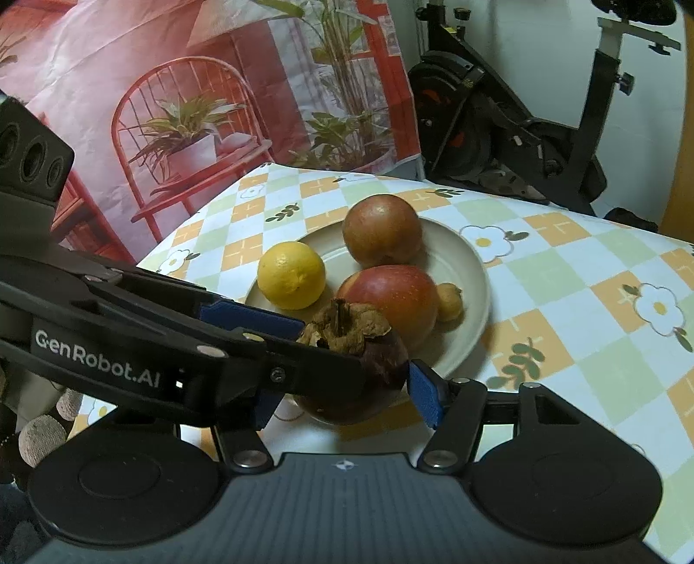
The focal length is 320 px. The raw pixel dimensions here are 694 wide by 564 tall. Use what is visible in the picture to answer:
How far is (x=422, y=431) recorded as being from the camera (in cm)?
17.8

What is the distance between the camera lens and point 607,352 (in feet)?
0.55

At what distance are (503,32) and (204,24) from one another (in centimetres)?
97.4

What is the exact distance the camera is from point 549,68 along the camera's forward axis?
2.380ft

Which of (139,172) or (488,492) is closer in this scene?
(488,492)

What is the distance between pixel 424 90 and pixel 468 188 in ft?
1.33

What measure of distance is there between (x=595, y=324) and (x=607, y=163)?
0.97 m

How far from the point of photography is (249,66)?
2.257ft

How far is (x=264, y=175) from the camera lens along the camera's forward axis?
0.54m

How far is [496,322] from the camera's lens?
21.6cm

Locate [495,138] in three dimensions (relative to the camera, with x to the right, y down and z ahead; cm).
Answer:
(47.9, -47.3, 87.7)

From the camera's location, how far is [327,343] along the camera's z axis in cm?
12.7

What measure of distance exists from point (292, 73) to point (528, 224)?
2.579 feet

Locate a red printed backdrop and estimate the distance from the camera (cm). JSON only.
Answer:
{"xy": [195, 108], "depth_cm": 69.0}

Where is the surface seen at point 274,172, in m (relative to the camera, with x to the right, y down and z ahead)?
(-0.123, -0.200, 0.534)

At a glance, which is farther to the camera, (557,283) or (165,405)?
(557,283)

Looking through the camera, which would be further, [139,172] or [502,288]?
[139,172]

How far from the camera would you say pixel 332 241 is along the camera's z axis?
0.31 m
